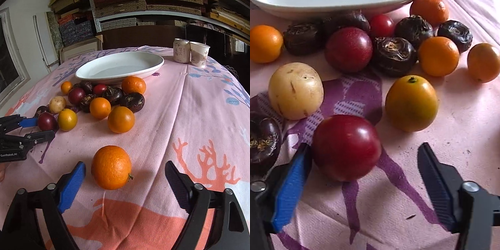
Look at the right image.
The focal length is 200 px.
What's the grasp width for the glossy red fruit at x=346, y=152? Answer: 3.7 centimetres
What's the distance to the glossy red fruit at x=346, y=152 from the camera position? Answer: 10.0 centimetres
